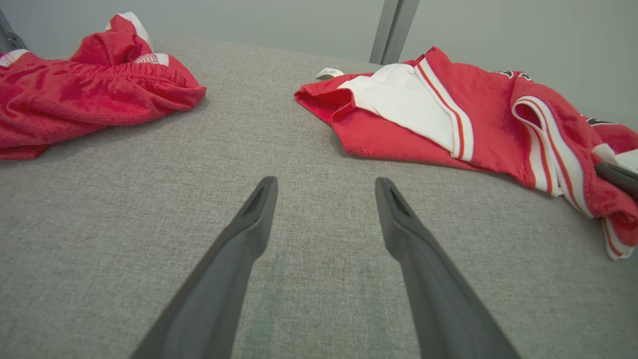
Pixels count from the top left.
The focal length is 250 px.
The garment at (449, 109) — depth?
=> 0.235 m.
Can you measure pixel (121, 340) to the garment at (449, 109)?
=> 0.288 m.
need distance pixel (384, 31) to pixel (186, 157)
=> 0.595 m.
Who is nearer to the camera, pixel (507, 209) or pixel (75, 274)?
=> Pixel (75, 274).
